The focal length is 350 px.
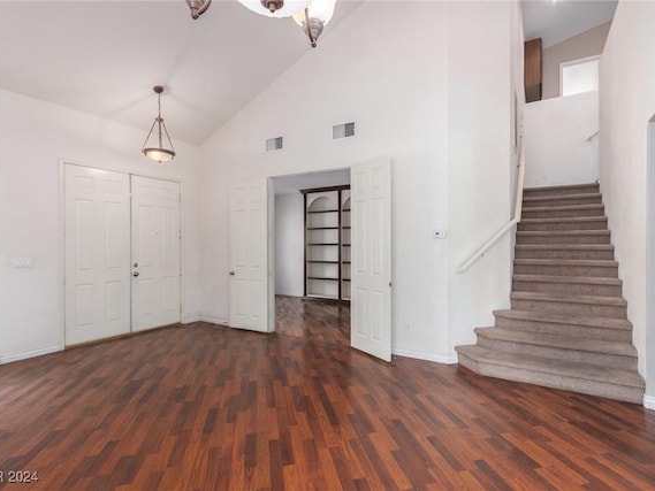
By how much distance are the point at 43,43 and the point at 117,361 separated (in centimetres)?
353

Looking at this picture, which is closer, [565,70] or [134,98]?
[134,98]

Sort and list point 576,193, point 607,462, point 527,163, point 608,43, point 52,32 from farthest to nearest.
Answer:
point 527,163 > point 576,193 > point 608,43 > point 52,32 > point 607,462

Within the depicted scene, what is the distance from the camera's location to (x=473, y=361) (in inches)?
144

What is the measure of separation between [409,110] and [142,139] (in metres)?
4.10

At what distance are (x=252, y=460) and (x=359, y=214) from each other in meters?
3.05

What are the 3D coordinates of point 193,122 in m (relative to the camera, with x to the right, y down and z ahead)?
(-2.13, -1.98, 5.73)

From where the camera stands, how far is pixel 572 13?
6811mm

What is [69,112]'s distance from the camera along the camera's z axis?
4778mm

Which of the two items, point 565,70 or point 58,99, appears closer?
point 58,99

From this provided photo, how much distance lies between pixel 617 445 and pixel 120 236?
19.9 ft

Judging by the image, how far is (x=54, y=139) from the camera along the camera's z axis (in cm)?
465

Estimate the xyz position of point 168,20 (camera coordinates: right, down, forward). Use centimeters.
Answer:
(-171, -244, 386)

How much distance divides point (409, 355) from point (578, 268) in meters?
2.30

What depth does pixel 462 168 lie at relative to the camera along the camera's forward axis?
4026 mm

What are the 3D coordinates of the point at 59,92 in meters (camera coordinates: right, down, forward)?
(-3.28, -1.88, 4.45)

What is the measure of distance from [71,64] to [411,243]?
439 cm

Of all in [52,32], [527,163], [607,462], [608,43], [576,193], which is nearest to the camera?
[607,462]

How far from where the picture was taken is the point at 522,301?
3.98 meters

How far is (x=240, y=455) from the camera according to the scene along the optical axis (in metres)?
2.30

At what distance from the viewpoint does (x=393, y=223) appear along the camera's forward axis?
4386 millimetres

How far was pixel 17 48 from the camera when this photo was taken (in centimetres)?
373

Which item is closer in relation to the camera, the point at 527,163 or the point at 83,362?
the point at 83,362
